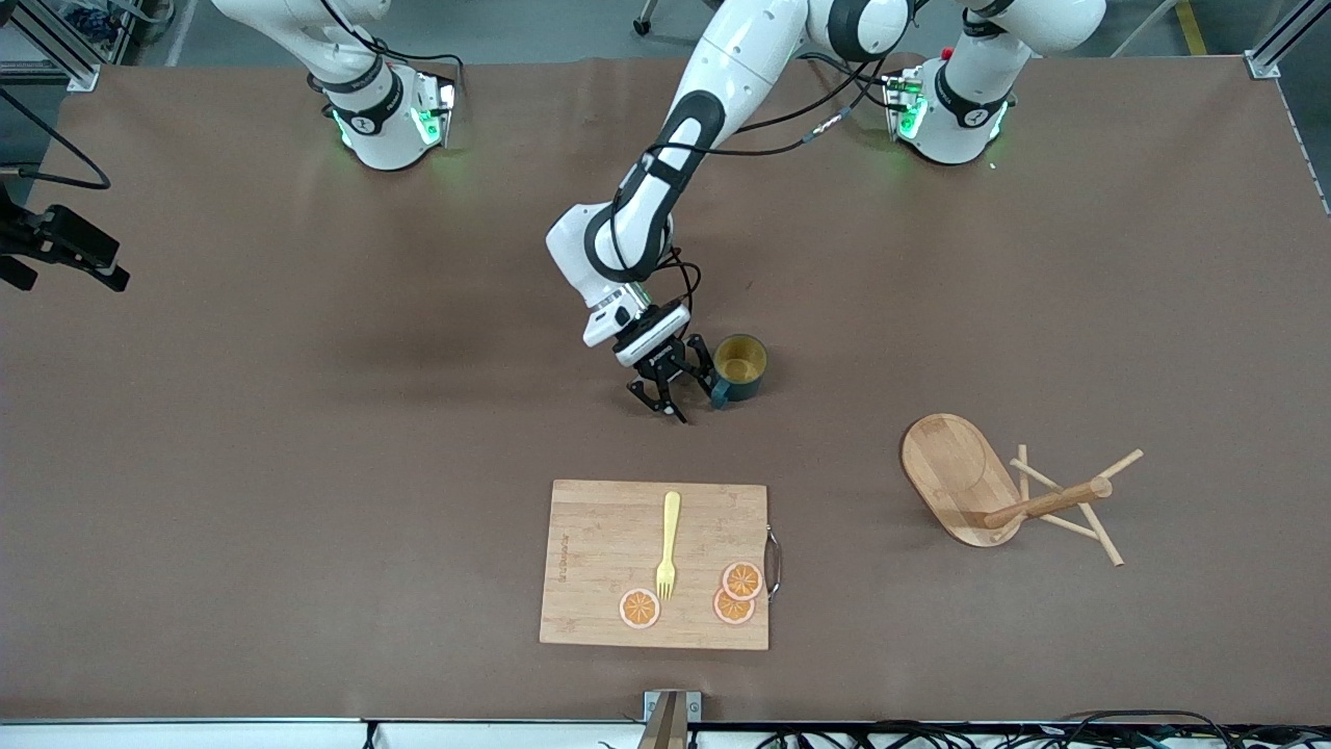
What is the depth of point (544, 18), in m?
2.504
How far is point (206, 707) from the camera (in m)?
0.971
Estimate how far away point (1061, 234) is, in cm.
122.2
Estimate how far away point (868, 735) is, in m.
0.949
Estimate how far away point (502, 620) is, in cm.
100.8
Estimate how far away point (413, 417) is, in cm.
112.4
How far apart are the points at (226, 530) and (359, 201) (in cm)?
61.1
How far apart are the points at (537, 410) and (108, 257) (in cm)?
60.6
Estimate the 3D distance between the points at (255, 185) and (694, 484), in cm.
99.1
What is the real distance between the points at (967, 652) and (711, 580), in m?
0.378
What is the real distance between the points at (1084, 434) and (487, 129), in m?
1.184
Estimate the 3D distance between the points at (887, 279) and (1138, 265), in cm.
44.2
